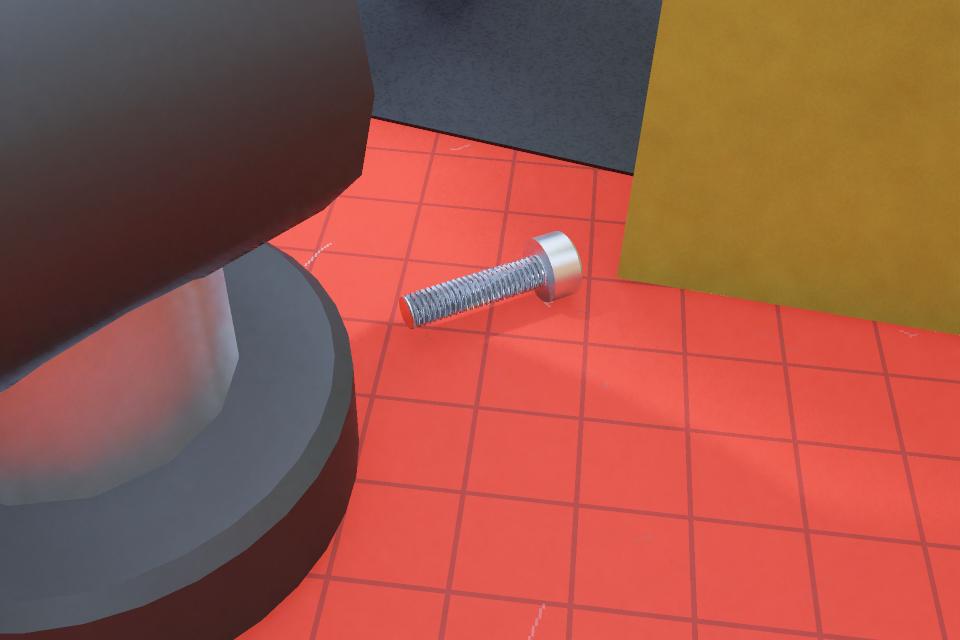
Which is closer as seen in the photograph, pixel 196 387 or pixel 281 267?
pixel 196 387

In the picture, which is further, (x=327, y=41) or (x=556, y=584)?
(x=556, y=584)

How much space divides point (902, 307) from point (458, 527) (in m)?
0.14

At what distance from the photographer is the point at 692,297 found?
1.013ft

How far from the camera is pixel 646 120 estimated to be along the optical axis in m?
0.27

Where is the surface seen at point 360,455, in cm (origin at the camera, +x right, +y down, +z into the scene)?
(-3.0, 3.4, 26.3)

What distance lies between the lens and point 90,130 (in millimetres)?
152

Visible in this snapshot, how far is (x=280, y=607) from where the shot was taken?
0.762 ft

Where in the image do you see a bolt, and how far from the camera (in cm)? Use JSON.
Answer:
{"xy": [534, 273], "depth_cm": 29.6}

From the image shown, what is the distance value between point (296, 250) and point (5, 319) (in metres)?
0.16

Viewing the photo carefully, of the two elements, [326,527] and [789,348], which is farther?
[789,348]

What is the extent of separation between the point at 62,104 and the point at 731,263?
0.20 m

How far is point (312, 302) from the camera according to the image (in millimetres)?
251

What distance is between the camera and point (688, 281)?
307 mm

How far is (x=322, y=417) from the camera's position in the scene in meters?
0.23

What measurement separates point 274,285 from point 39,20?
0.376 feet

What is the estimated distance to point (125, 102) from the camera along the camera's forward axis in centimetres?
15.4

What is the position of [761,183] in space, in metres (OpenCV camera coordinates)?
(0.075, -0.036, 0.279)
